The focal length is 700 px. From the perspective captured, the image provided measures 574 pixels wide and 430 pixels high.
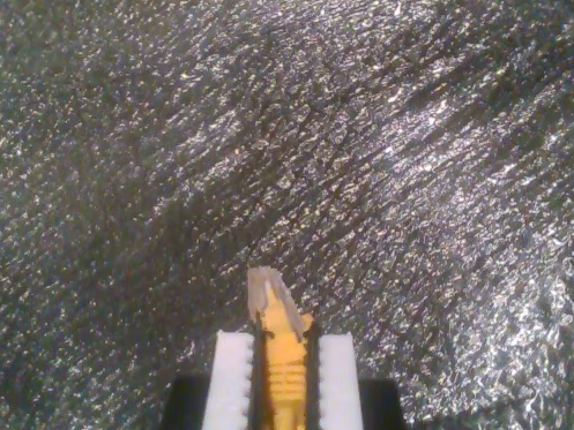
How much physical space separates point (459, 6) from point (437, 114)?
0.043m

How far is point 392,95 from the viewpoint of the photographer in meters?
0.283

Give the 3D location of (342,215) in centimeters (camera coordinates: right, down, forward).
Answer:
(2.3, 0.0, 29.1)

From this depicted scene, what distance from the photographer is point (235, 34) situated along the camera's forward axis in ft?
0.942

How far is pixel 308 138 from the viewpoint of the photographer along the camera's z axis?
28.8 centimetres

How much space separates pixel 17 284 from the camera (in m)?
0.308

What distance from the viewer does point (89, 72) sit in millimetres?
295

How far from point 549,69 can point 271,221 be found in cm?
12.6

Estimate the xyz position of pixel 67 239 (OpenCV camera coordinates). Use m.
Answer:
(-0.094, 0.010, 0.303)

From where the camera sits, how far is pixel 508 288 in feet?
0.945

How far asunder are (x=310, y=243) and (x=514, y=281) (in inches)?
3.33

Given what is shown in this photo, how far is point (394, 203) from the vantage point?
0.288 meters

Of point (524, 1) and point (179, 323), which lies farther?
point (179, 323)

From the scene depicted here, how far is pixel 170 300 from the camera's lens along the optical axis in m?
0.302

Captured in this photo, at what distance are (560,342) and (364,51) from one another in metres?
0.143

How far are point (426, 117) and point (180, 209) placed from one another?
10.9 cm

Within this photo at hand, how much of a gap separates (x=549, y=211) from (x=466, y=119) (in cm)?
5.0

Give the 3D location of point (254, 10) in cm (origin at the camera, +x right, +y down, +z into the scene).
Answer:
(-1.3, -8.3, 28.5)

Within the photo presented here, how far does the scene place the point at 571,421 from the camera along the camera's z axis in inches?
11.56
